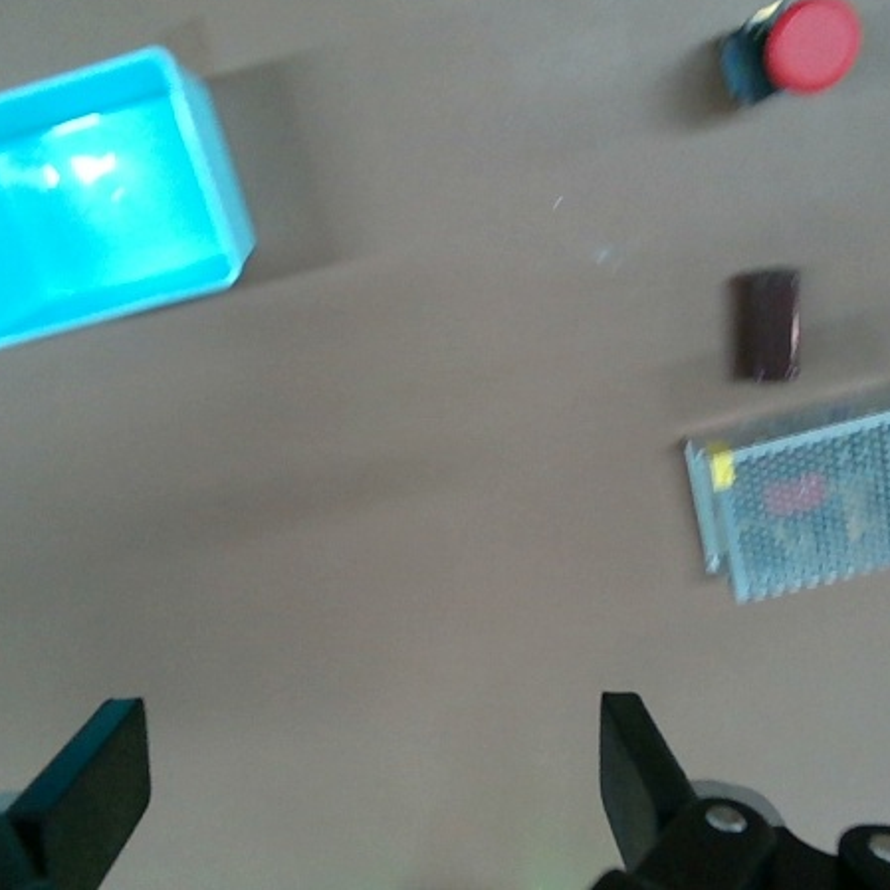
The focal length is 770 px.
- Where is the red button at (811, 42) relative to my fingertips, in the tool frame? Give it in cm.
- right: 17.7 centimetres, up: 21.2 centimetres and forward: 18.5 centimetres
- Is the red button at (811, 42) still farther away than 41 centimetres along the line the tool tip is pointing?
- no
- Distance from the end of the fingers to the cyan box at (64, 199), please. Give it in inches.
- 14.9 inches
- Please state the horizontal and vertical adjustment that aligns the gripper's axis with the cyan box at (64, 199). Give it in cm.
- left: 19.4 centimetres and up: 16.4 centimetres
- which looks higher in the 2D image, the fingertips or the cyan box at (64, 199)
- the cyan box at (64, 199)
